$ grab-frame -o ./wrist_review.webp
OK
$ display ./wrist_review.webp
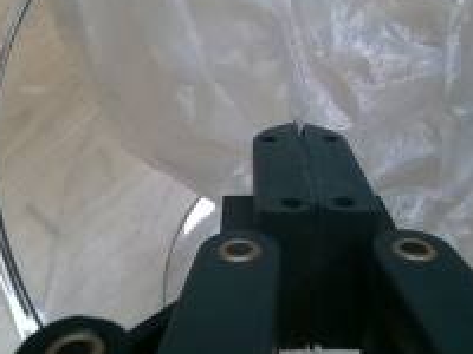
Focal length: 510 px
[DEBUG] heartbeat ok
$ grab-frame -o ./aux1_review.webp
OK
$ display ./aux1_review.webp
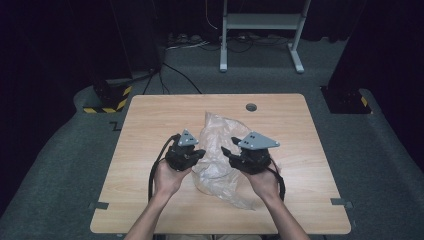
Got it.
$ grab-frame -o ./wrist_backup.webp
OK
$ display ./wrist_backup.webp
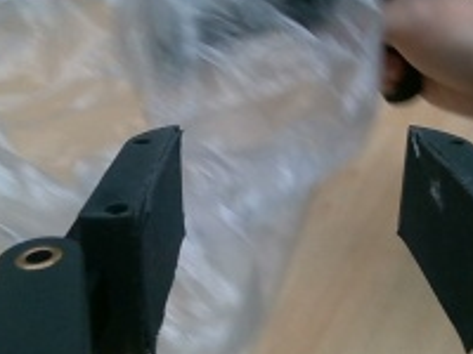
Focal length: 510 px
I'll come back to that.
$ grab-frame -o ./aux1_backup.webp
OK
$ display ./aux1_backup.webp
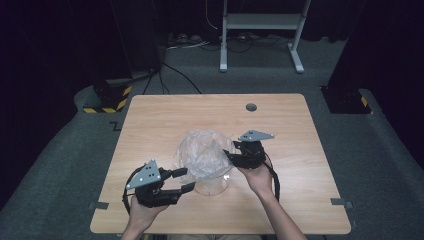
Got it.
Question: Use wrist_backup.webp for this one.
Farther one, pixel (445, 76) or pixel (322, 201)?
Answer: pixel (322, 201)

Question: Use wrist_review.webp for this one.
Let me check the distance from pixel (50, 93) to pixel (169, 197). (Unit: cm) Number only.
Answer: 9.3

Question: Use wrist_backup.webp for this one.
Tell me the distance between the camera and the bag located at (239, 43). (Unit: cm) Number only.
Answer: 20.8

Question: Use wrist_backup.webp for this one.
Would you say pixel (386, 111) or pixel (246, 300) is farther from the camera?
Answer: pixel (386, 111)

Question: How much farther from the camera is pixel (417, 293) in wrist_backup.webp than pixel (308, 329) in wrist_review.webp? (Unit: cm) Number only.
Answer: 24.1

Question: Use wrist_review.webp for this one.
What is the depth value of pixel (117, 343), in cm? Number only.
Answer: 6.0

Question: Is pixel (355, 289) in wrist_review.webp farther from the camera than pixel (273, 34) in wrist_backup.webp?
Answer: no

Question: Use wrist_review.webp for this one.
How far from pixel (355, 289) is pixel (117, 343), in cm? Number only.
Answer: 4.0

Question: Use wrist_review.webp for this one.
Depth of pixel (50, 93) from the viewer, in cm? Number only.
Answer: 28.0

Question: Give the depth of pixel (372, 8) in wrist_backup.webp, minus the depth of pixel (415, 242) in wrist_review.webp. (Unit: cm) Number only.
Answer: 12.9

